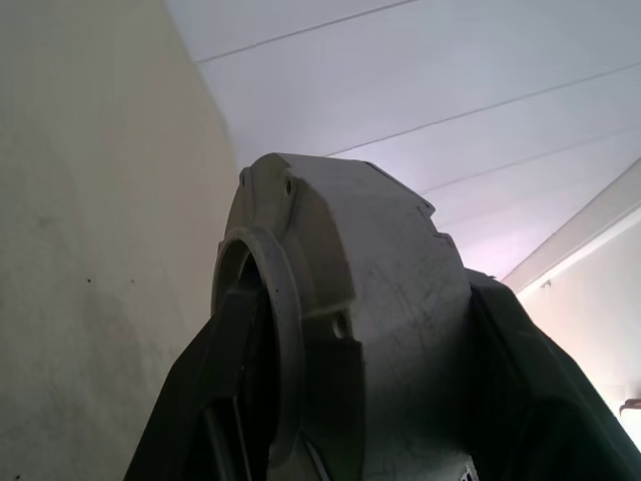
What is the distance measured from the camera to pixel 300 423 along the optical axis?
0.257 feet

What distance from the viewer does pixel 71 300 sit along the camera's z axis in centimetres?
17.1

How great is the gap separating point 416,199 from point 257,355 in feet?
0.151

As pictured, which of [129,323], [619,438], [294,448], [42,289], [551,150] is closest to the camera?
[619,438]

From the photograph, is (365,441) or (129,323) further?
(129,323)

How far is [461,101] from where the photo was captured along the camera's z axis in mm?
851

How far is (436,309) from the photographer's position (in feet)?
0.236

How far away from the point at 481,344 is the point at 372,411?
0.022 meters

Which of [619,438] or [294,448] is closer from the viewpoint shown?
[619,438]

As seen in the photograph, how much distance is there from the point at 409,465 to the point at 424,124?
2.898 feet

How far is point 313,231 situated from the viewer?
0.252 feet

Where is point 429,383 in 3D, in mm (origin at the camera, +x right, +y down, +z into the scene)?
(19, 24, 68)

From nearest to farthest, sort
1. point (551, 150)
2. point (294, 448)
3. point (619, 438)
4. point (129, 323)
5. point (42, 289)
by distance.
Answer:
point (619, 438)
point (294, 448)
point (42, 289)
point (129, 323)
point (551, 150)

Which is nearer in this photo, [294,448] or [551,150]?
[294,448]

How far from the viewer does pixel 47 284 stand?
0.160m

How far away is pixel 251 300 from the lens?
0.076 m

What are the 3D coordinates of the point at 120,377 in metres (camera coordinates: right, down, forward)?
(-0.094, 0.064, 0.188)

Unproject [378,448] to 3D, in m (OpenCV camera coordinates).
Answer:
(0.010, 0.034, 0.066)

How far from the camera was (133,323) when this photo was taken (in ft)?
0.713

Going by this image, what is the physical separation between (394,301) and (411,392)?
16 millimetres

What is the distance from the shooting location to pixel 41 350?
144 mm

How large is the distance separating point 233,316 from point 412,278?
0.033 m

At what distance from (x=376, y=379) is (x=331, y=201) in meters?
0.032
